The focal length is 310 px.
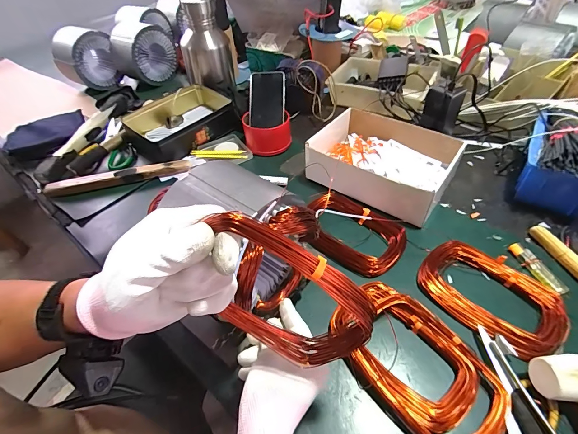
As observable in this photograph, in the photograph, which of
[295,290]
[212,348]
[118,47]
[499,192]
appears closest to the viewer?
[212,348]

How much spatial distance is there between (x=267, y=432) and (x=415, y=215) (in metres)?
0.385

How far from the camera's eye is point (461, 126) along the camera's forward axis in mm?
738

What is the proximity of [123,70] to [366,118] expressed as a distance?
762 mm

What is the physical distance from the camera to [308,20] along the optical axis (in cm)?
81.4

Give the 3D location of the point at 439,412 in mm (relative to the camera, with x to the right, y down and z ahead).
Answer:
(163, 212, 339)

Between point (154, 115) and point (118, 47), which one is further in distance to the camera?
point (118, 47)

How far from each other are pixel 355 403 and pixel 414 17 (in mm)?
1486

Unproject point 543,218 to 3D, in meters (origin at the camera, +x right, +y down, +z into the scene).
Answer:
(0.440, 0.003, 0.538)

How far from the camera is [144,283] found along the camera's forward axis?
0.680ft

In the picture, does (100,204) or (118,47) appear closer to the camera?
(100,204)

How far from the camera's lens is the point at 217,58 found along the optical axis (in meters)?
0.794

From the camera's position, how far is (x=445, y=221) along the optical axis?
0.545m

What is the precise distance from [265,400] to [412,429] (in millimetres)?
178

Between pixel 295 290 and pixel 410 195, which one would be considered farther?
pixel 410 195

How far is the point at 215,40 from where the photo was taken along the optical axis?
0.769 m

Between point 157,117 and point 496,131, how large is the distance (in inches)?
31.30

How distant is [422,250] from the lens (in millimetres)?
503

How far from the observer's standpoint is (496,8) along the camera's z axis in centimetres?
82.4

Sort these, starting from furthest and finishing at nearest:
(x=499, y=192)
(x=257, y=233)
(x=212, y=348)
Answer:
1. (x=499, y=192)
2. (x=212, y=348)
3. (x=257, y=233)

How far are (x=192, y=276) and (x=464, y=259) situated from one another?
0.428 metres

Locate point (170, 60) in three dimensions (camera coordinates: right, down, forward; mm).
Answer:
(-371, -492, 980)

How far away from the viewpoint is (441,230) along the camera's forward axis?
1.739 ft
